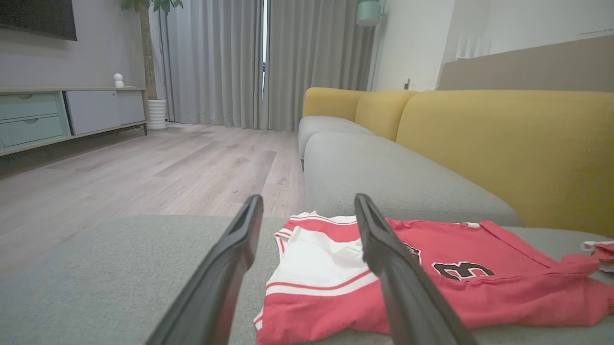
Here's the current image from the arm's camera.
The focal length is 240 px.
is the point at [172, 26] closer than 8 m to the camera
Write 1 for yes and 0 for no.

1

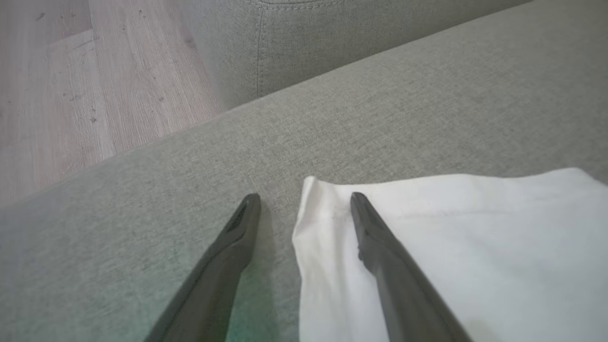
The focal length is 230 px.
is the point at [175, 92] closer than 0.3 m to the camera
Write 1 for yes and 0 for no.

0

